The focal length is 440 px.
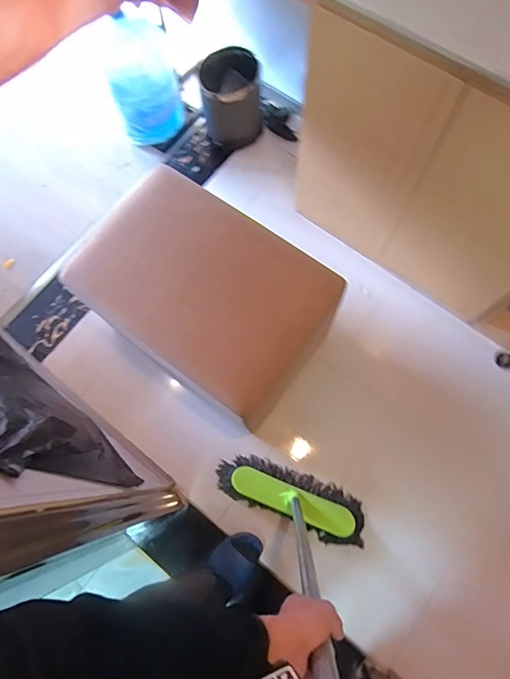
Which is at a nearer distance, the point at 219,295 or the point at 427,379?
the point at 219,295

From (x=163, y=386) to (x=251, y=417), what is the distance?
1.041 feet

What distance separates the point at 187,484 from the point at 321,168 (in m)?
1.067

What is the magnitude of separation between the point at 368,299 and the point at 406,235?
1.087ft

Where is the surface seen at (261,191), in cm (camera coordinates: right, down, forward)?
(2.5, -61.2, 180.5)

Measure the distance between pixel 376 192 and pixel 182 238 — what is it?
556 mm

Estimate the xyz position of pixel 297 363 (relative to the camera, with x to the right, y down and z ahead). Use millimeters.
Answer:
(129, 71, 1321)

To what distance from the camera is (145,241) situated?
3.911ft

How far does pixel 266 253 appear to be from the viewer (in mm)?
1220

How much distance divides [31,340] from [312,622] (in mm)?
1427

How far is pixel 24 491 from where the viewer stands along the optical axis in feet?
1.949

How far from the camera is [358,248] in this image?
1467 mm

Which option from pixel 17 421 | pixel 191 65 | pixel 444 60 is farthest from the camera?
pixel 191 65

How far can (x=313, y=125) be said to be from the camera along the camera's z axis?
1186mm

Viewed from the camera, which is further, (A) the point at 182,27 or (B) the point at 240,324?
(A) the point at 182,27

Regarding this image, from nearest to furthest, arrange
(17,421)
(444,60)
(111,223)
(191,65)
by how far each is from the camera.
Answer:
(17,421) → (444,60) → (111,223) → (191,65)

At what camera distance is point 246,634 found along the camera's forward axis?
41.0cm

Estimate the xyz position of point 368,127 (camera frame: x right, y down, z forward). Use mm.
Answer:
(277, -519, 1068)

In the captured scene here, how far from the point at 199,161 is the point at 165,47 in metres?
0.405

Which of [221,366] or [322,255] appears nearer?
[221,366]

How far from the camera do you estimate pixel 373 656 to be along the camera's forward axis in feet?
4.186

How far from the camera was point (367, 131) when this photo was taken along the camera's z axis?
1079 mm

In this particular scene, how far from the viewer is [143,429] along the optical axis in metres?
1.466
